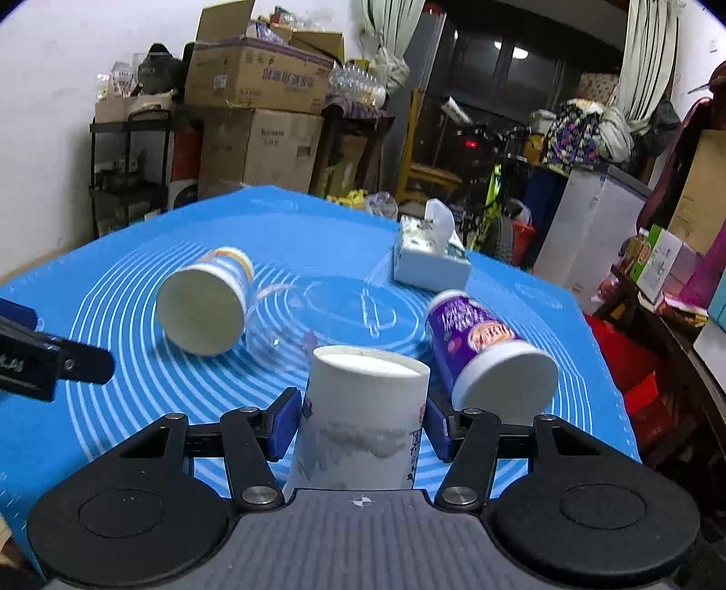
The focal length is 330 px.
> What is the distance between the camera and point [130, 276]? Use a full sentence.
The depth of point [130, 276] is 0.29 m.
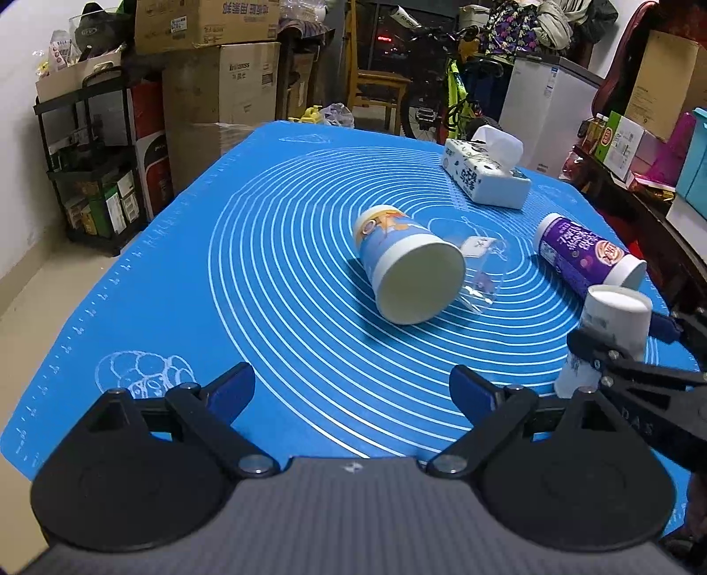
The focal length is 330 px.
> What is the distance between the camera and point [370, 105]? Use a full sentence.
The depth of point [370, 105] is 2.52 m.
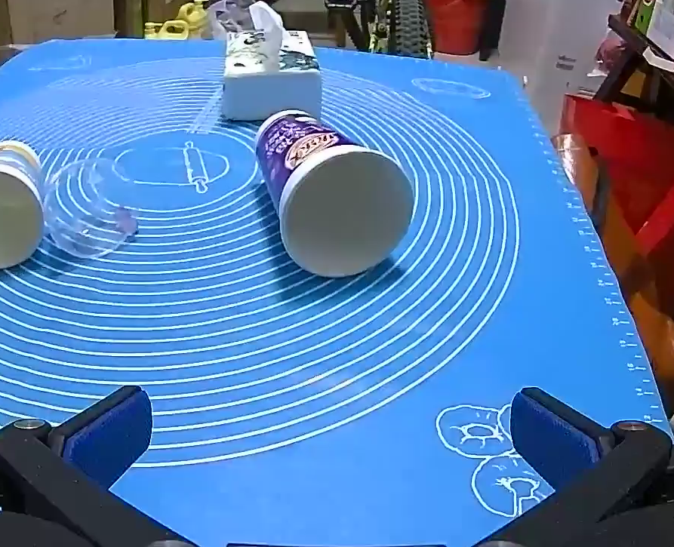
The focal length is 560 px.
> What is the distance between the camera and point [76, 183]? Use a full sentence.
The depth of point [76, 183] is 0.40 m.
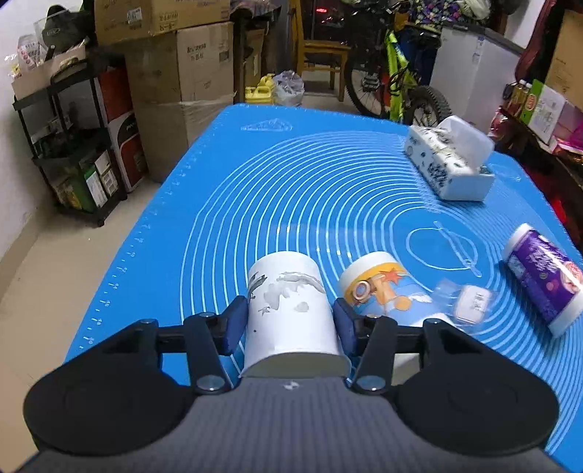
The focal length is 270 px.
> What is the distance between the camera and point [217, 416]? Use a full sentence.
The depth of point [217, 416] is 0.05 m.
